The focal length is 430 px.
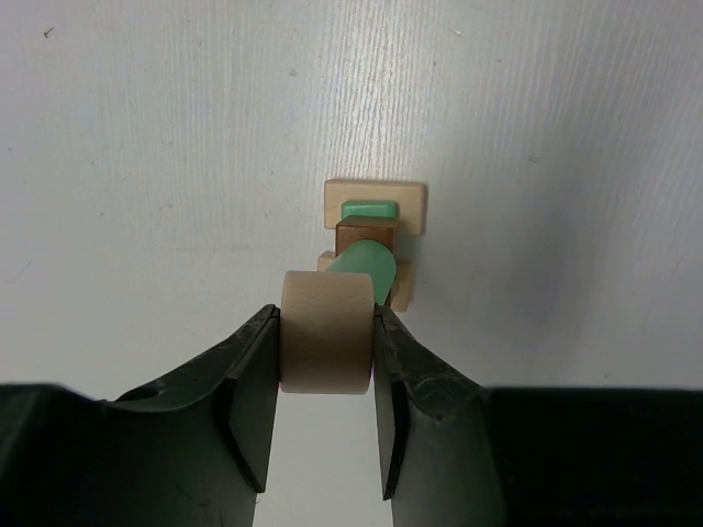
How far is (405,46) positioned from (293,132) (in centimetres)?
8.3

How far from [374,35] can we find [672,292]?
0.228m

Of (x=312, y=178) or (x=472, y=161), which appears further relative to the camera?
(x=312, y=178)

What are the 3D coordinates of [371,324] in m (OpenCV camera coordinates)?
(0.009, 0.018, 0.135)

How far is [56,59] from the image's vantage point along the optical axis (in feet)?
0.972

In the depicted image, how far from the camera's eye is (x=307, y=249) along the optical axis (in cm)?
29.2

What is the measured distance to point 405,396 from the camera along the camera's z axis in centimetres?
7.4

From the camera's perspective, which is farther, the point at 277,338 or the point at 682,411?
the point at 277,338

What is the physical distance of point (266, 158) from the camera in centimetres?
28.1

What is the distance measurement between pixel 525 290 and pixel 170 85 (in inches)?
10.40

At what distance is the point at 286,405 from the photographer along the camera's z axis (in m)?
0.331

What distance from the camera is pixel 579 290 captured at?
25.8 centimetres

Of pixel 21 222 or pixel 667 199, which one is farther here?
pixel 21 222

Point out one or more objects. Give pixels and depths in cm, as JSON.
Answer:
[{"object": "wooden block", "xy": [326, 366], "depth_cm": 13.5}]

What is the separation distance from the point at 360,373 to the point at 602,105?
7.99 inches

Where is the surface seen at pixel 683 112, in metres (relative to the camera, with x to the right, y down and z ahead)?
(0.177, -0.081, 0.222)

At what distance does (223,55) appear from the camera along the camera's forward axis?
0.269 m

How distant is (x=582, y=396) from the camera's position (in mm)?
33
